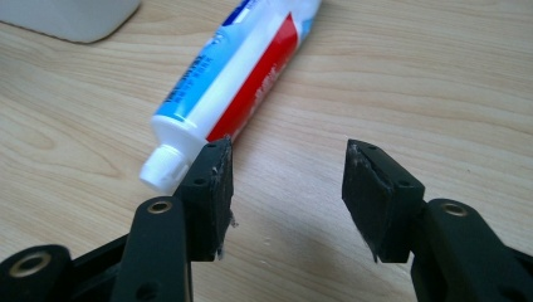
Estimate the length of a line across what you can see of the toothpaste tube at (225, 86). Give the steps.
Physical size ≈ 3.8 cm
Opposite edges: (193, 63), (255, 108)
Size in the image = sqrt((255 - 193)^2 + (108 - 63)^2) = 77 px
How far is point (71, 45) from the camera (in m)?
0.202
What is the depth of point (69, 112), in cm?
17.0
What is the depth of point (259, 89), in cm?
14.6
